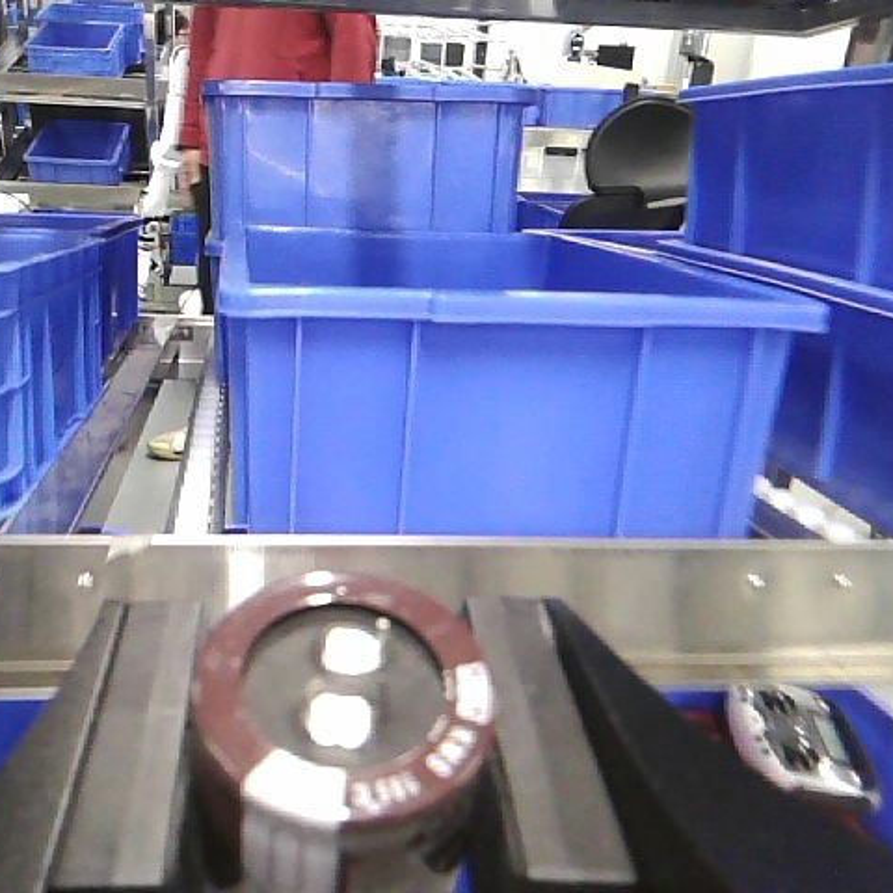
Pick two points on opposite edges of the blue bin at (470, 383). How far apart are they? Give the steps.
True span: about 33.5 cm
Opposite edges: (229, 379), (778, 390)
Span in pixels = sqrt((778 - 229)^2 + (390 - 379)^2) = 549 px
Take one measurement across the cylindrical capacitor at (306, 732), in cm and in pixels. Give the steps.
True span: about 2.7 cm
Opposite edges: (198, 732), (492, 732)
Span in pixels = 492 - 198 = 294 px
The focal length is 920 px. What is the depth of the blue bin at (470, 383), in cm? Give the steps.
Depth = focal length * true span / span in pixels = 920 * 33.5 / 549 = 56.1 cm
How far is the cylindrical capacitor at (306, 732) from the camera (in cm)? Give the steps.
Depth = focal length * true span / span in pixels = 920 * 2.7 / 294 = 8.4 cm
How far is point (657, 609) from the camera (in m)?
0.555
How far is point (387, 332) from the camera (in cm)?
52.3
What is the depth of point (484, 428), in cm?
55.3
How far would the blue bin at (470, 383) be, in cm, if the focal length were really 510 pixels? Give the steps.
Depth = focal length * true span / span in pixels = 510 * 33.5 / 549 = 31.1 cm
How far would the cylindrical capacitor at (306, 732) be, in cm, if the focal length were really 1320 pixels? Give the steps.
Depth = focal length * true span / span in pixels = 1320 * 2.7 / 294 = 12.1 cm
